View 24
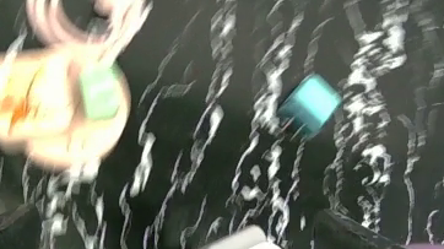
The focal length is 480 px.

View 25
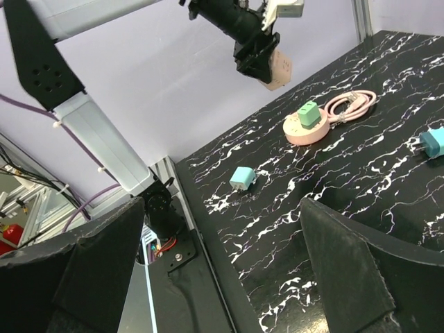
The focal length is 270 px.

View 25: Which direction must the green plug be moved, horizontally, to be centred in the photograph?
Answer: Left.
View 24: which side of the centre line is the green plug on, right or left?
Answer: Left.
